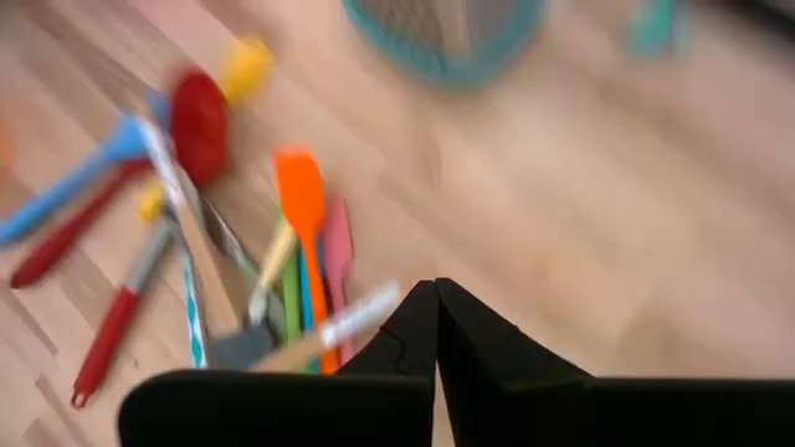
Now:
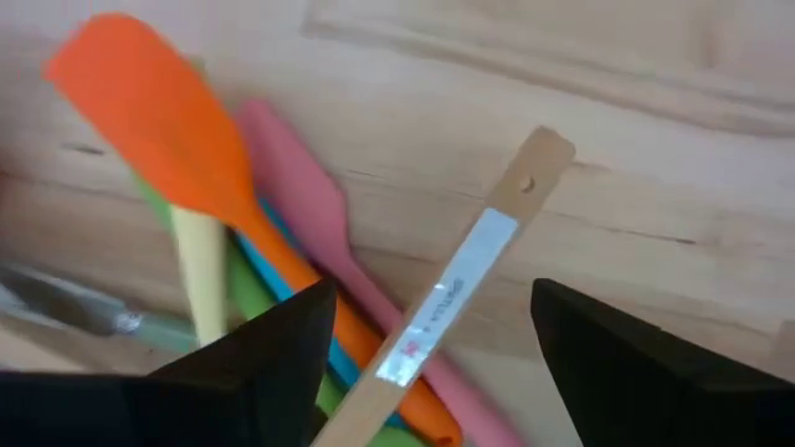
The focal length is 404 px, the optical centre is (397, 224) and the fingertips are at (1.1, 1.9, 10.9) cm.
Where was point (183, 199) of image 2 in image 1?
[291, 221]
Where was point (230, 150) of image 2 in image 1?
[316, 212]
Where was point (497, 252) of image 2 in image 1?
[388, 299]
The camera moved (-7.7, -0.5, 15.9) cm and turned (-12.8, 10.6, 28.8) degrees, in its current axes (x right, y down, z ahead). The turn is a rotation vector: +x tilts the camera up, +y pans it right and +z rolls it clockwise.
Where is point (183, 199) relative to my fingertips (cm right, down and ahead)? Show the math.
Same point in image 1: (291, 221)
Lens distortion: small, but there's too little parallax to triangulate reliably
Estimated depth ≈ 13.2 cm
Right of the camera = (x − centre x) × depth / focal length = (183 − 397) × 13.2 / 404 = -7.0 cm
Down from the camera = (y − centre y) × depth / focal length = (199 − 224) × 13.2 / 404 = -0.8 cm
From the fingertips = (right, down, depth) − fingertips = (-7.0, -0.8, 13.2) − (1.1, 1.9, 10.9) = (-8.1, -2.7, 2.3) cm
If I closed now, would that point be between the fingertips? no
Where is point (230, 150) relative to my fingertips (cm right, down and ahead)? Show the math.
Same point in image 1: (316, 212)
Lens distortion: small
With the camera's turn undone = (316, 212) rotated by (12.8, -10.6, -28.8) degrees = (216, 184)
Shift in y = 184 − 150 = 34 px
Pixels from centre = 184 − 224 = -40 px
Depth = (focal length × move down − pixels from centre × move ahead) / shift = (404 × (-0.5) − (-40) × 15.9) / 34 = (-202 − (-636)) / 34 = 434 / 34 = 12.8 cm
Right of the camera = (x − centre x) × depth / focal length = (230 − 397) × 12.8 / 404 = -5.3 cm
Down from the camera = (y − centre y) × depth / focal length = (150 − 224) × 12.8 / 404 = -2.3 cm
From the fingertips = (right, down, depth) − fingertips = (-5.3, -2.3, 12.8) − (1.1, 1.9, 10.9) = (-6.4, -4.2, 1.9) cm
If I closed now, would that point be between the fingertips? no
